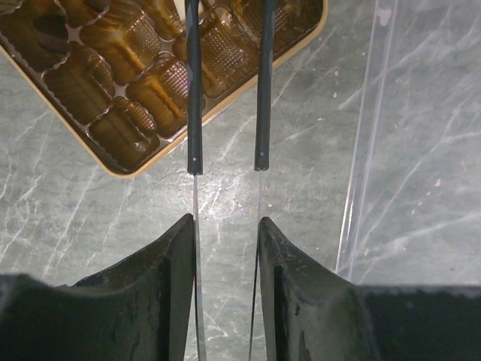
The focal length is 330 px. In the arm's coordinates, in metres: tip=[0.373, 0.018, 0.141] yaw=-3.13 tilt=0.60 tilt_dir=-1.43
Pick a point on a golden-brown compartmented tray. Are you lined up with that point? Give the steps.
Golden-brown compartmented tray: pixel (95, 50)
Going straight down, the gripper lands at: (249, 159)
Offset right in the image ~ -0.096 m
Offset up in the image ~ 0.080 m
Image right, in the arm's axes = (cos(yaw), sin(yaw)) = (cos(-3.13), sin(-3.13)) = (-1.000, -0.012)
Image up, in the arm's axes = (-sin(yaw), cos(yaw)) = (0.012, -1.000)
Move = offset right * image right + offset up * image up = -0.096 * (-1.000, -0.012) + 0.080 * (0.012, -1.000) = (0.097, -0.079) m
Goal = tip + move = (0.373, 0.018) + (0.097, -0.079) = (0.470, -0.061) m
Length of the move = sqrt(0.097**2 + (-0.079)**2) = 0.125 m
Lined up (within 0.02 m)? 0.125 >= 0.02, so no
